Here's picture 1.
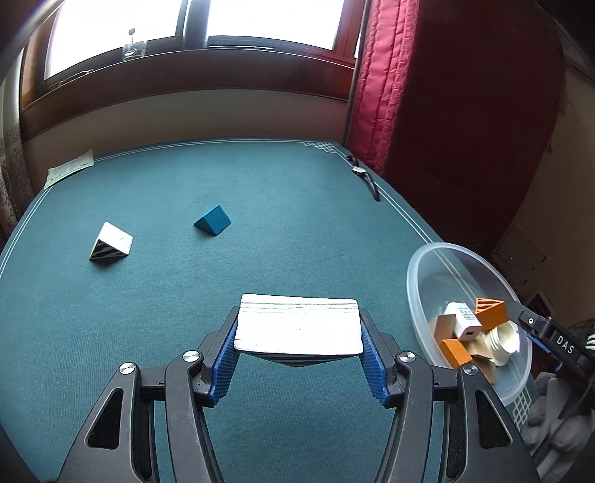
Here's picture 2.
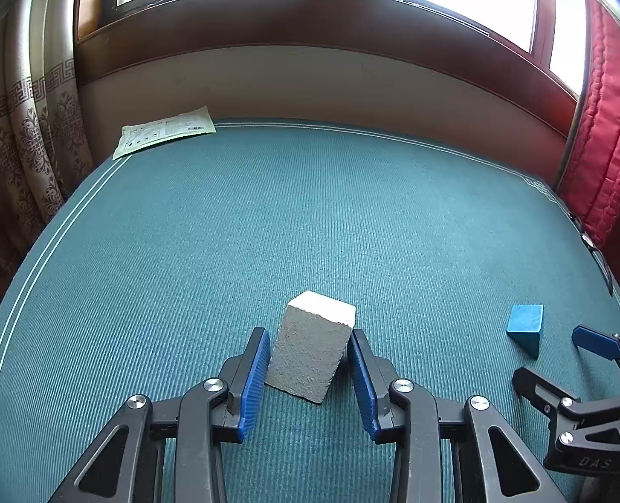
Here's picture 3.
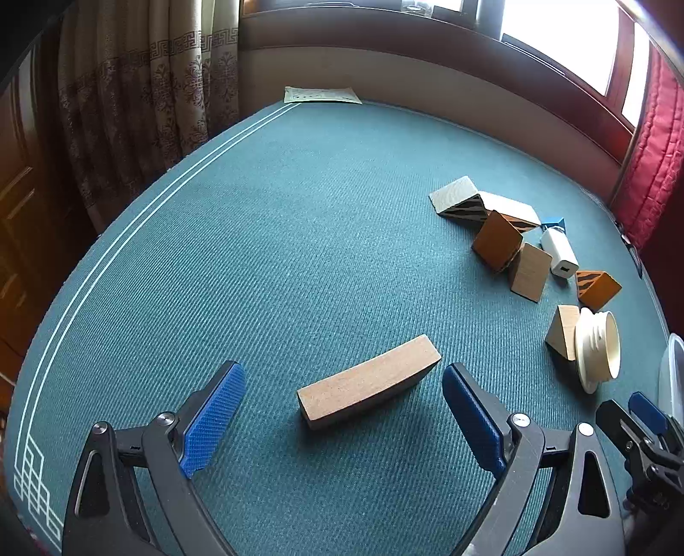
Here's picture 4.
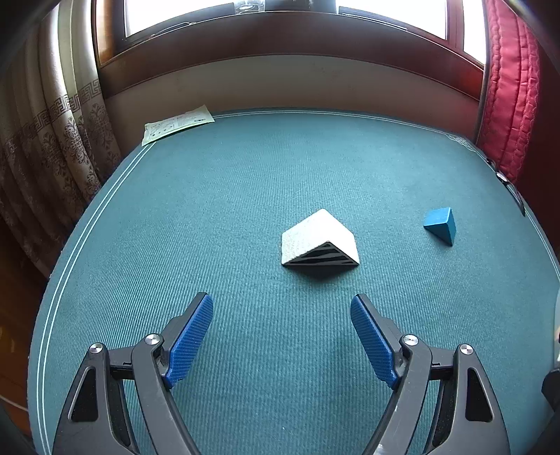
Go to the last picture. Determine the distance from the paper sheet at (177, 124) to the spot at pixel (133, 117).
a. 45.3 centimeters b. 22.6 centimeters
b
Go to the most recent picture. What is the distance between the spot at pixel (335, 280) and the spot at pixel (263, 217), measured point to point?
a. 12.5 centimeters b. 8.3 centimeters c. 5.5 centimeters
b
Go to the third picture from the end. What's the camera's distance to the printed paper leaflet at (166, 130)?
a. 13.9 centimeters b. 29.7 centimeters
b
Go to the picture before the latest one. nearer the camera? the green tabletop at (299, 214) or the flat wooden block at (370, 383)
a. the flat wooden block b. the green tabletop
a
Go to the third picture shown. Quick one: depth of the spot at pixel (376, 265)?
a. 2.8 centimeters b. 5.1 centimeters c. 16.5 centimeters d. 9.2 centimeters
c
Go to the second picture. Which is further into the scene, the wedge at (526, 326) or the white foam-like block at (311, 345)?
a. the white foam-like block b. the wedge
b
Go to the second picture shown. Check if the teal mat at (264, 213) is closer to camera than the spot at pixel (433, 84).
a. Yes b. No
a
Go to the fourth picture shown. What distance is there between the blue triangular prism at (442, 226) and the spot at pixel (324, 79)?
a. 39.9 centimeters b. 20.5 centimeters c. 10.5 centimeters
a
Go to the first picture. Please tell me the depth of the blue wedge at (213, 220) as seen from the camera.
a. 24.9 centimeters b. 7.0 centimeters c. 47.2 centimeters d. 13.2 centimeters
a
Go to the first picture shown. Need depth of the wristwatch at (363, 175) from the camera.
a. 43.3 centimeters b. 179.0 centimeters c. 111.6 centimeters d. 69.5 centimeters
a
